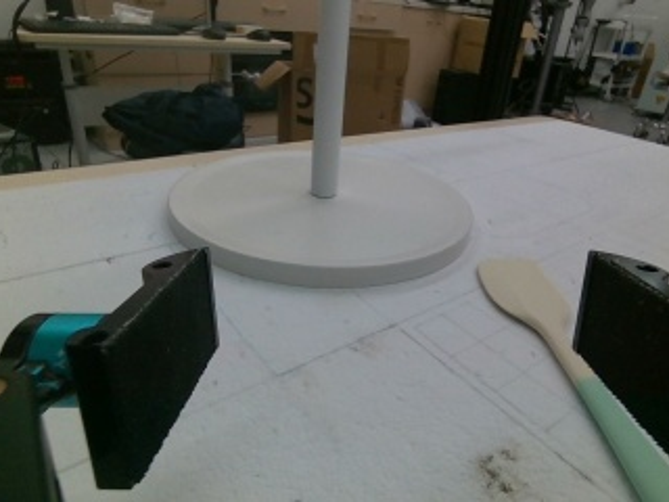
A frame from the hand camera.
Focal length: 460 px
Depth check: is the surface at (36, 44) in front of the surface at (471, 53) from the camera's point of view? Yes or no?
Answer: yes
Depth-wise, which is further back, the surface at (667, 130) or the surface at (578, 63)?
Answer: surface at (578, 63)
Find the depth of the surface at (601, 145). In metres, please. Just the number.
Answer: 0.58
From this vantage point, how far off is the surface at (320, 344) (metres)? Just the number.
Answer: 0.20
How far is the surface at (598, 164) from where the picture was taken (metres)? Just the number.
Answer: 0.50
distance the surface at (578, 63) and the surface at (320, 344)
In metres, please. Just the number.
Answer: 4.20
